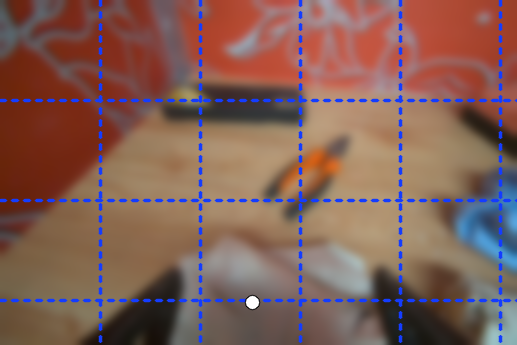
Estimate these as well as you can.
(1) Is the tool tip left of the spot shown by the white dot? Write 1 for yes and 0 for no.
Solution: 0
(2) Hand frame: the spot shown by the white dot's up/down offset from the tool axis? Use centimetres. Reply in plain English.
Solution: Move 4.4 cm down.
